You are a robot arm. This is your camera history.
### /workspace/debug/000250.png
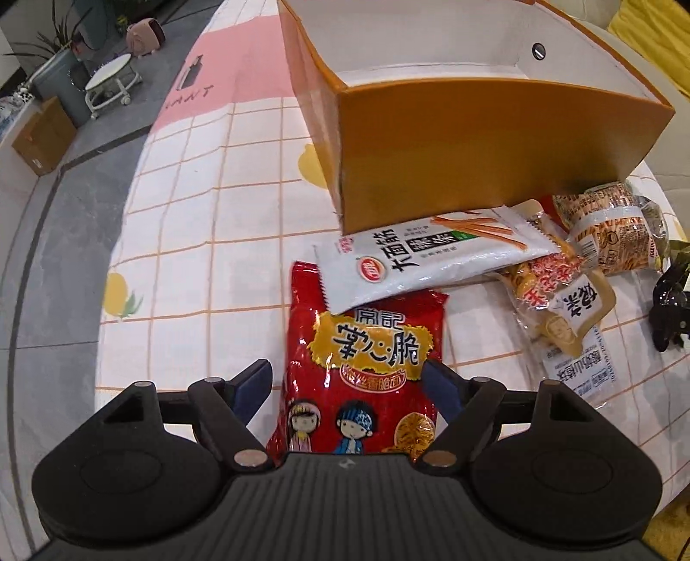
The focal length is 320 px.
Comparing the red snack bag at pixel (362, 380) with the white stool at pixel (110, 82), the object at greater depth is the white stool.
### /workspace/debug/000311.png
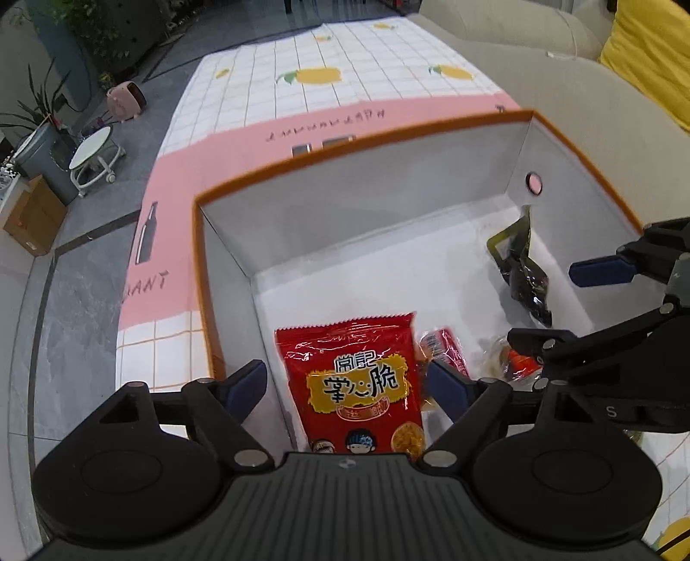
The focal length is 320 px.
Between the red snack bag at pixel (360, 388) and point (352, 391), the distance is 0.5 cm.
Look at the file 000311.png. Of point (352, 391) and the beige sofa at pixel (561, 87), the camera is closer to point (352, 391).
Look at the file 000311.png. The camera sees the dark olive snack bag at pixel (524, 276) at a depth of 20.2 cm.
